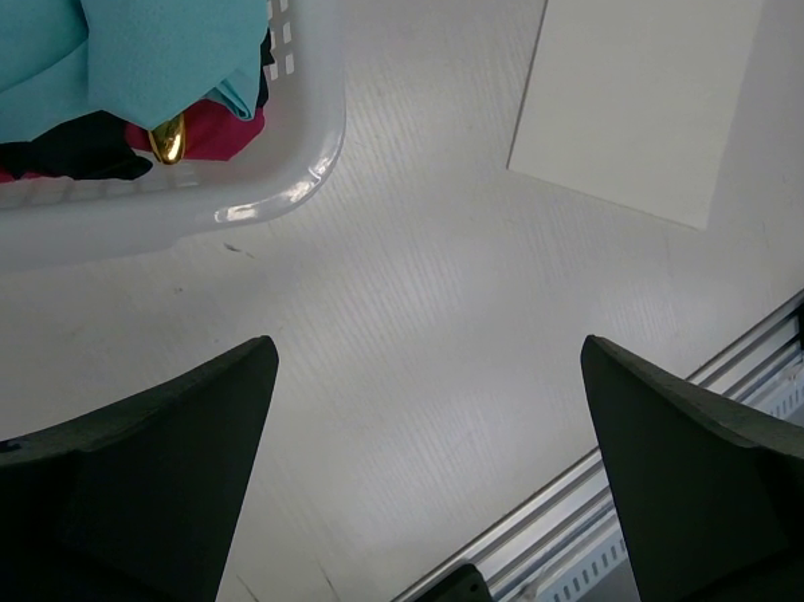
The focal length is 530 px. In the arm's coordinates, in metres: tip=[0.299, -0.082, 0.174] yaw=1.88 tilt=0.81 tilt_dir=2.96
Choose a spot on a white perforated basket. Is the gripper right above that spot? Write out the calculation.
White perforated basket: pixel (55, 220)
Spot straight below the gripper: (302, 271)
Error right in the image ≈ -0.092 m
Error up in the image ≈ 0.036 m
Image right, in the arm's axes = (cos(yaw), sin(yaw)) = (cos(1.88), sin(1.88)) = (-0.304, 0.953)
Image up, in the arm's axes = (-sin(yaw), cos(yaw)) = (-0.953, -0.304)
Move = error right × image right + error up × image up = -0.092 × (-0.304, 0.953) + 0.036 × (-0.953, -0.304) = (-0.006, -0.099) m
Target = tip + move = (0.299, -0.082) + (-0.006, -0.099) = (0.293, -0.181) m
Length of the move = √((-0.006)² + (-0.099)²) = 0.099 m
Lined up (within 0.02 m)? 0.099 ≥ 0.02, so no
